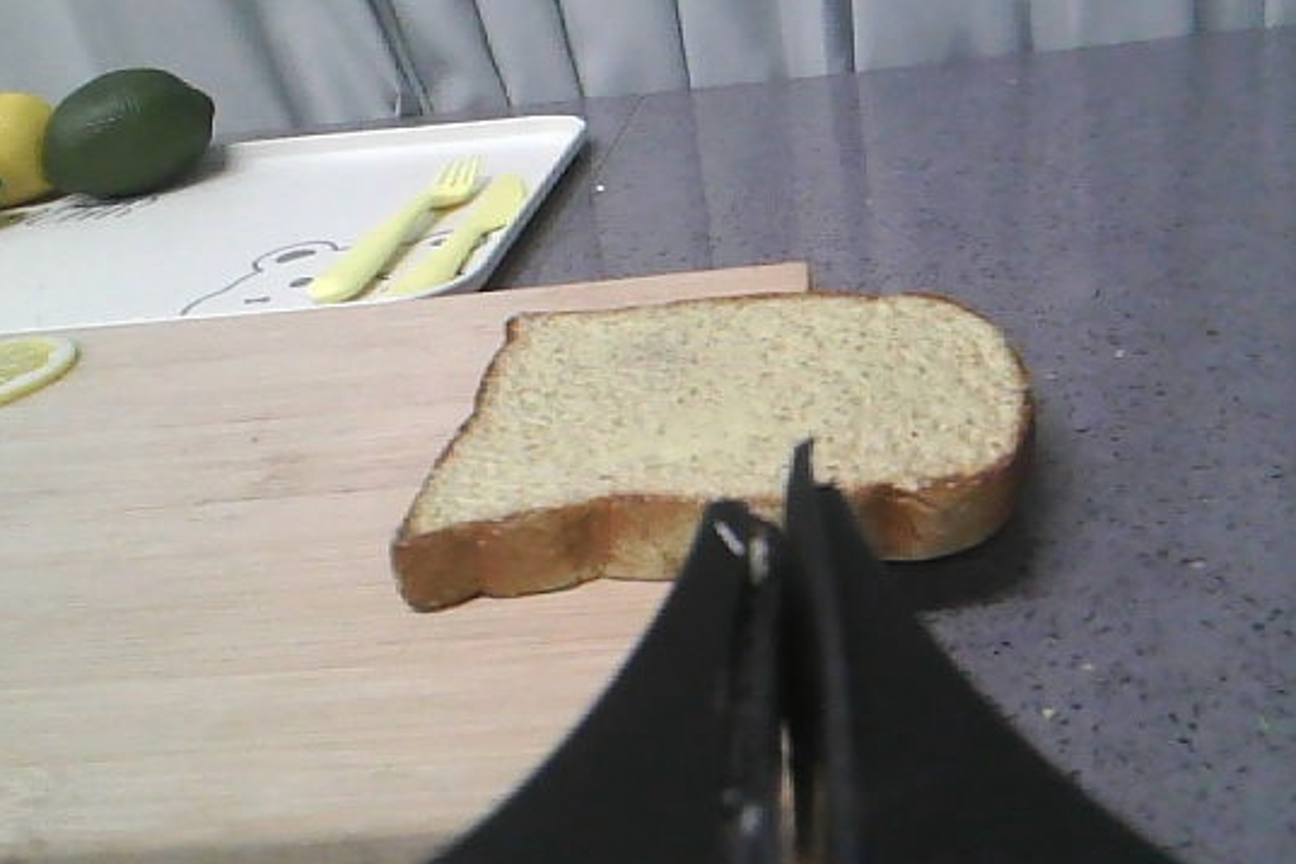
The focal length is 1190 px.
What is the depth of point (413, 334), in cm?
39.7
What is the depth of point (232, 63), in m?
0.782
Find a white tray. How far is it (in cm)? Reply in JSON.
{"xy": [228, 242], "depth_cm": 56.0}
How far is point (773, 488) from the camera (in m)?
0.253
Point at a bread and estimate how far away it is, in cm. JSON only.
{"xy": [614, 421], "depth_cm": 29.0}
